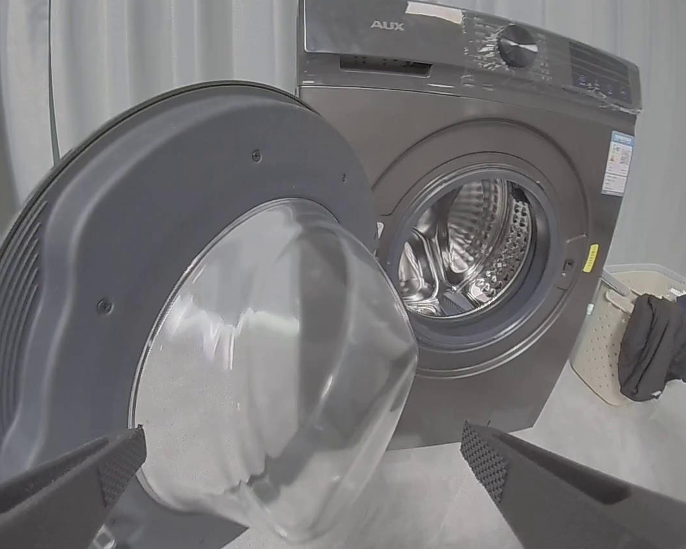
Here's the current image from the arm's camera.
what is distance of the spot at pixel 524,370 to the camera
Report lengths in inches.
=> 26.0 in
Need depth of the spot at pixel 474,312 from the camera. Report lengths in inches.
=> 26.1 in
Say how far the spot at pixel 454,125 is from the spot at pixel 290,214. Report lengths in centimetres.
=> 32.1 cm
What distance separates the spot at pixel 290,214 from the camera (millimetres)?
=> 244 mm
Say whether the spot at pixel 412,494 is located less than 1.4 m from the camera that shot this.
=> yes
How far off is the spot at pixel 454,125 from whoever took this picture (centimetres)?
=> 43.9 cm
